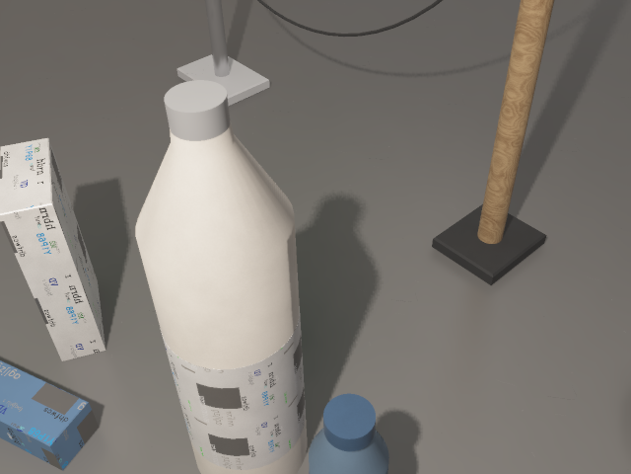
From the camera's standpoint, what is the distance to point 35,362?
0.599m

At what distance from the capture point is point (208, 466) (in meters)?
0.489

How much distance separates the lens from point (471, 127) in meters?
0.858

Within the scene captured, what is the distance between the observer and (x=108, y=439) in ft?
1.776

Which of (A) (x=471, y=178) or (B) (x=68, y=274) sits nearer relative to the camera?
(B) (x=68, y=274)

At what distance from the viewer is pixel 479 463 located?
51.9 centimetres

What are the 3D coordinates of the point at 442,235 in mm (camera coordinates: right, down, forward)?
(128, -1, 688)

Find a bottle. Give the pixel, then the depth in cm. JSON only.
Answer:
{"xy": [226, 290], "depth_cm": 35.5}

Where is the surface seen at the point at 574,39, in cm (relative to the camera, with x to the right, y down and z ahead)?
(39.0, -29.7, 102.7)

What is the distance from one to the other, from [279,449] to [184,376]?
101mm

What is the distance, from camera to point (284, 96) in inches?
36.40

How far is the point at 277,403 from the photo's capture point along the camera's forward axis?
0.440 metres

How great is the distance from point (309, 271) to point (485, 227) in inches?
7.03

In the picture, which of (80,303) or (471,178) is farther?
(471,178)

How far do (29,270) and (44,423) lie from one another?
116 mm

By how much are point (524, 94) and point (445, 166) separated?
239 millimetres

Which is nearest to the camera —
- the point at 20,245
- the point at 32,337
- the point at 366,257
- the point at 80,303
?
the point at 20,245

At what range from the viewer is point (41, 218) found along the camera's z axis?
1.637 feet
